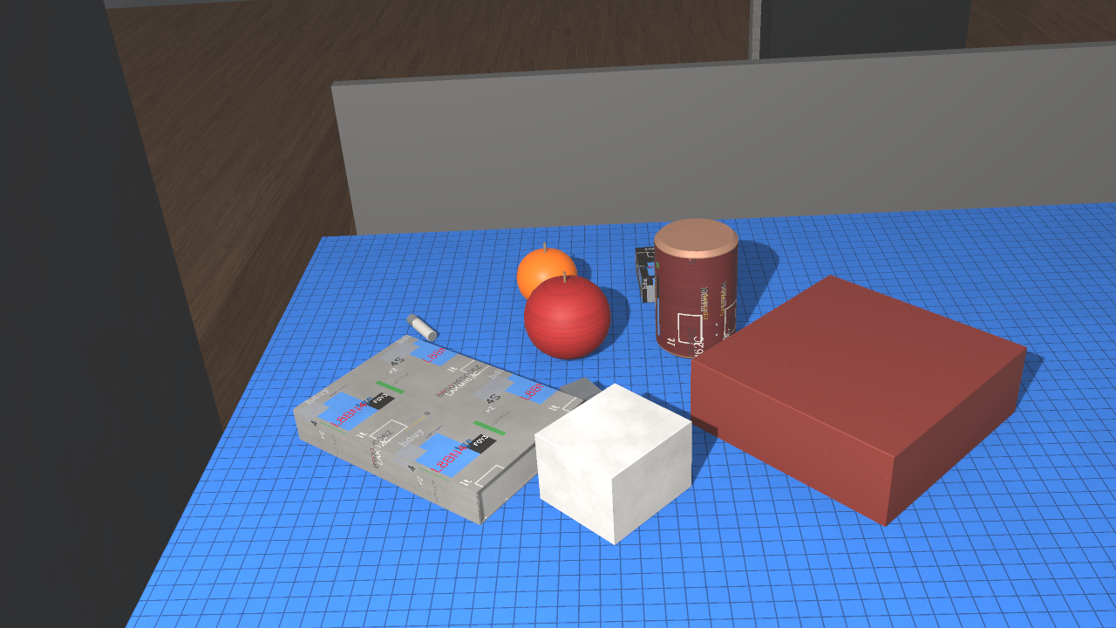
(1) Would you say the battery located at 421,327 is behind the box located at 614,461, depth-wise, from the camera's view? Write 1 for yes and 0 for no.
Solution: 1
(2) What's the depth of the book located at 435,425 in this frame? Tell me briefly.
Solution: About 32.8 inches from the camera.
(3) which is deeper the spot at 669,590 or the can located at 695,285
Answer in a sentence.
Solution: That's the can located at 695,285.
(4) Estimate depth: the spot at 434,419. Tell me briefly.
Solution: Close to 33.0 inches.
